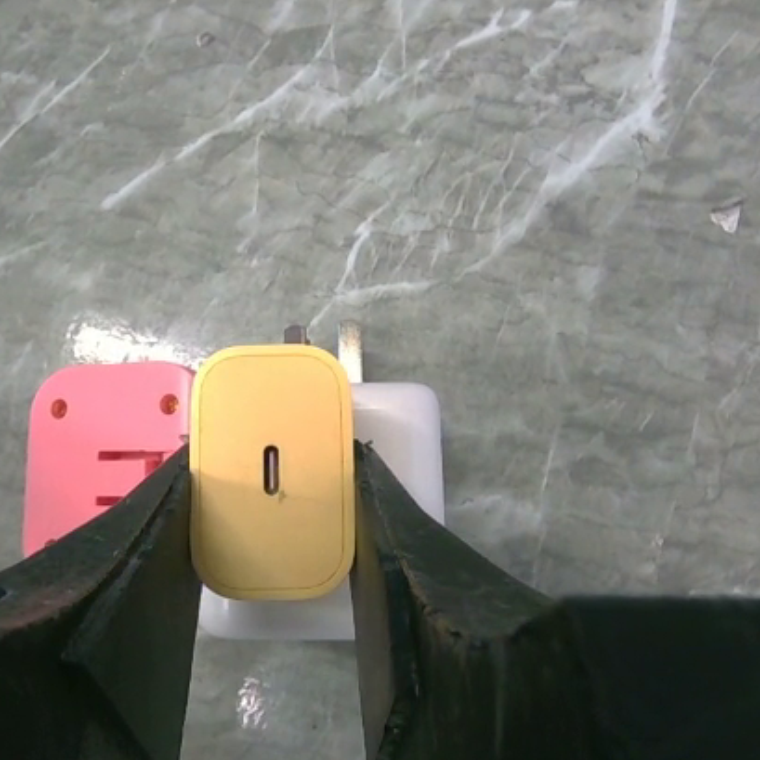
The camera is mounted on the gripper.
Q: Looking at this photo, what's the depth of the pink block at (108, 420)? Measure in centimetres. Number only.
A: 20.3
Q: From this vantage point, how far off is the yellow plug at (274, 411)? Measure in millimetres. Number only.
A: 125
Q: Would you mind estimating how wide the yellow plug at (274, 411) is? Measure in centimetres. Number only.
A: 2.8
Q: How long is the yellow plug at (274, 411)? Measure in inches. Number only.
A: 1.7
